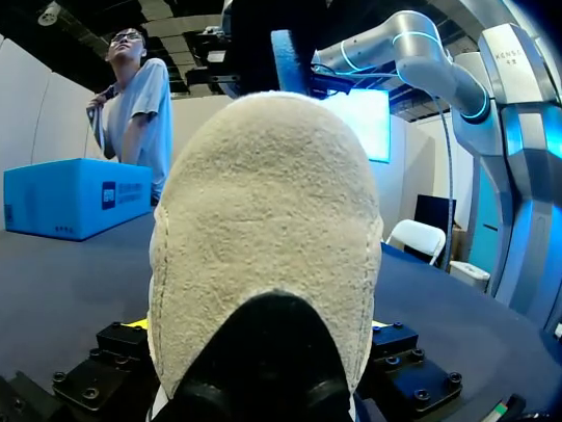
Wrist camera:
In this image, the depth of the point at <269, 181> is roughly 2.4 inches.
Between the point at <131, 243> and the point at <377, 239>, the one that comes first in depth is the point at <377, 239>.
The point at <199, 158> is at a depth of 2.4 inches.
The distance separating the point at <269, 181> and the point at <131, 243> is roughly 13.2 inches.
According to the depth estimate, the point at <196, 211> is 2.3 inches from the camera.
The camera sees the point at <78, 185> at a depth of 9.4 inches.
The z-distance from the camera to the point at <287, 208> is 2.4 inches.
